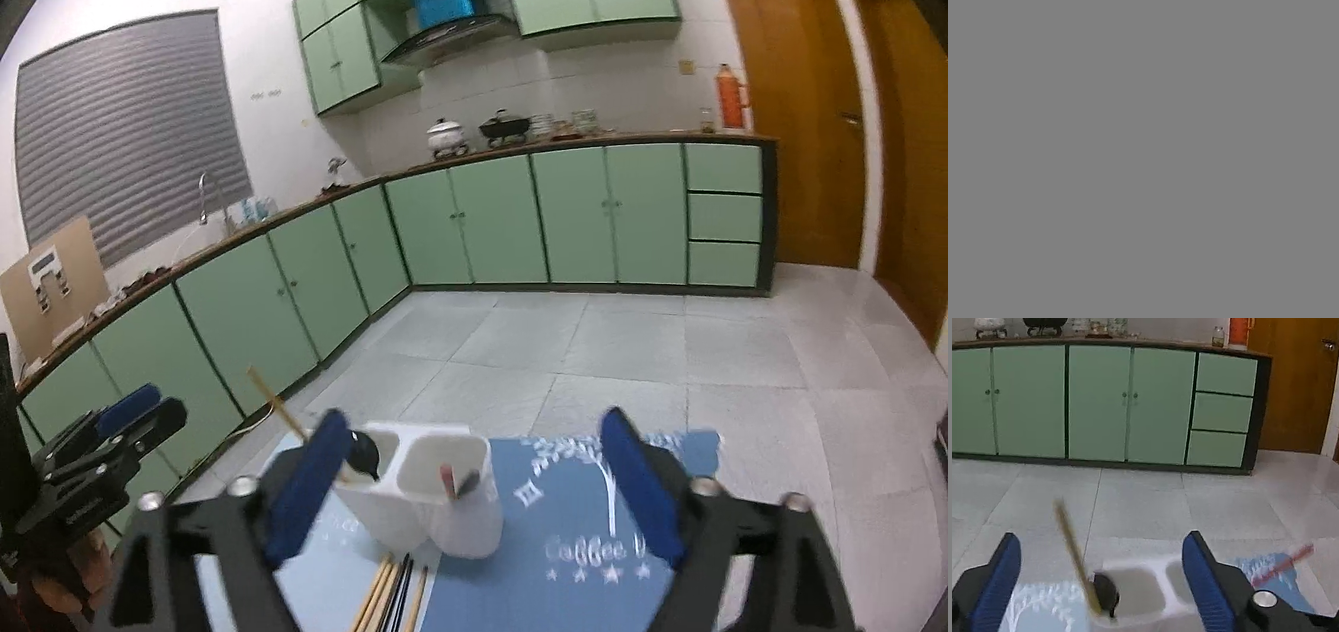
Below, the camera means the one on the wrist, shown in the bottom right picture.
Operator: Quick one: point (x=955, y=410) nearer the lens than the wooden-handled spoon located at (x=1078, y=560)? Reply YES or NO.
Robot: NO
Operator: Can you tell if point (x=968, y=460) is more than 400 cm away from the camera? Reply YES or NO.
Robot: NO
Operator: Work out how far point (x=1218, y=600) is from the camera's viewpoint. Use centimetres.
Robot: 8.8 cm
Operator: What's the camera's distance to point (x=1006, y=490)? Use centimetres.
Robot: 161.7 cm
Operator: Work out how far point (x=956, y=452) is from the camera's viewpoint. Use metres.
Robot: 1.873 m
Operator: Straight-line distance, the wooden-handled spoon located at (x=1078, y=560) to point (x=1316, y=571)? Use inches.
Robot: 51.5 in
